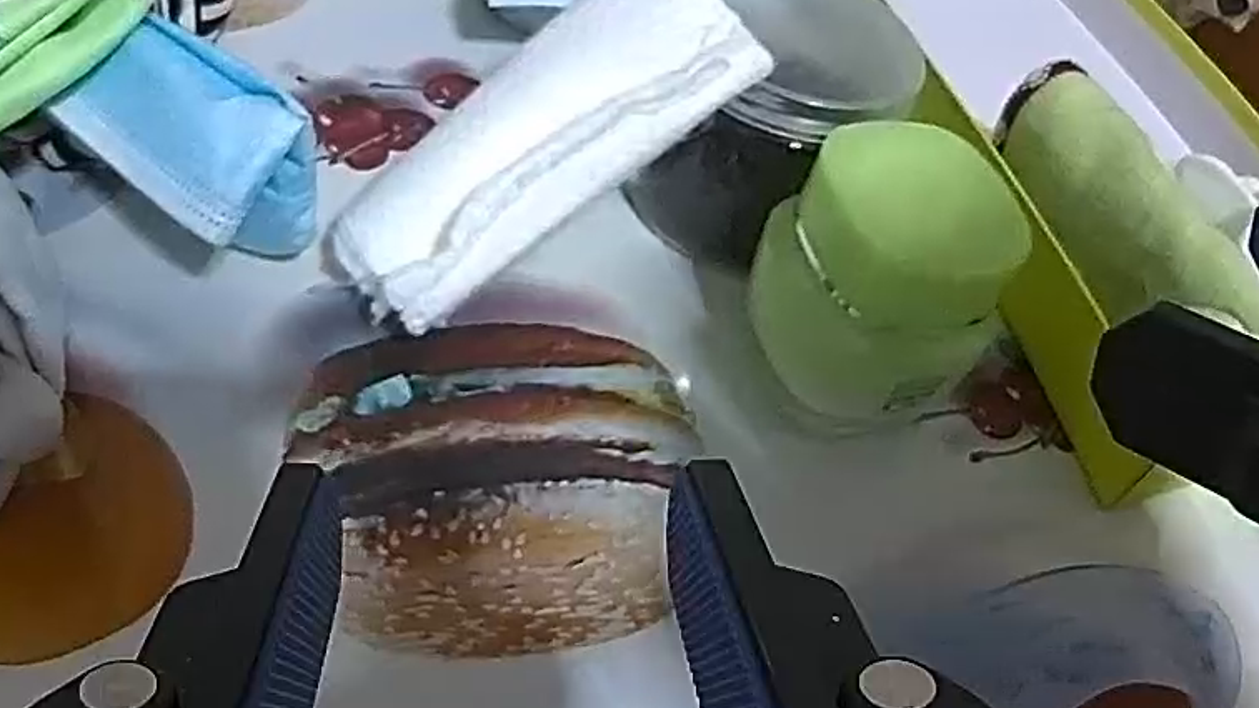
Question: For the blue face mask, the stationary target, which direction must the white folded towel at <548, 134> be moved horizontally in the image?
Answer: Left

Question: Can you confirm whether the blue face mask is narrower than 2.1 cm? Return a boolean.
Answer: False

